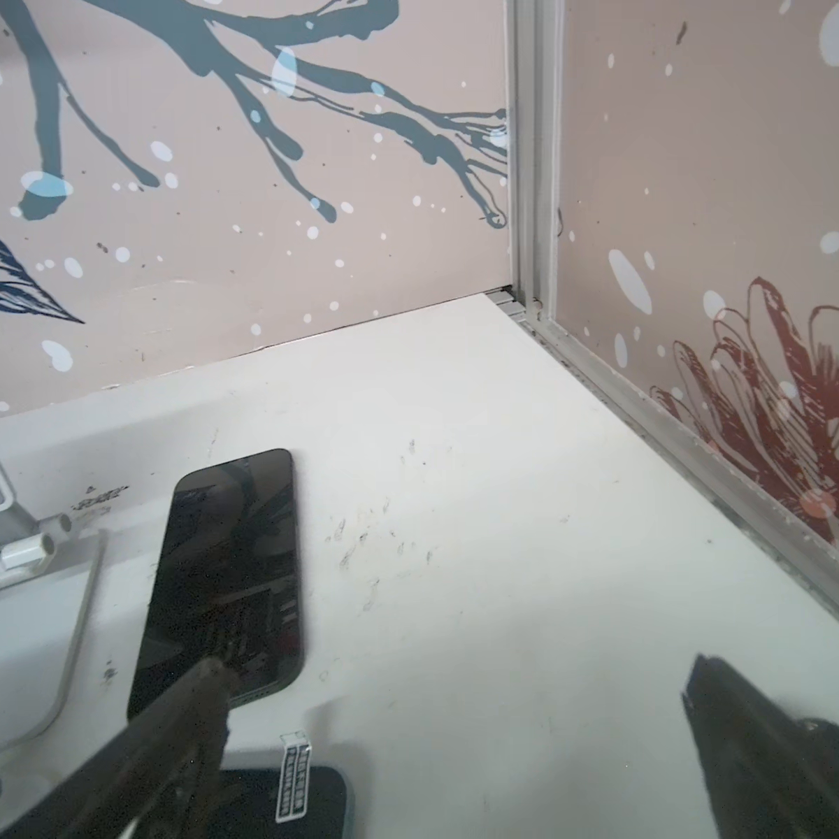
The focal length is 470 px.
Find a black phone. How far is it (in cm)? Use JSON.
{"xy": [224, 610], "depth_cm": 22.8}
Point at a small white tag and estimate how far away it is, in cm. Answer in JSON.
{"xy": [294, 767], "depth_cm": 17.1}
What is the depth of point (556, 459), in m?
0.30
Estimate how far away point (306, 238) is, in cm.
44.6
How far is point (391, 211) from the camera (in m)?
0.46
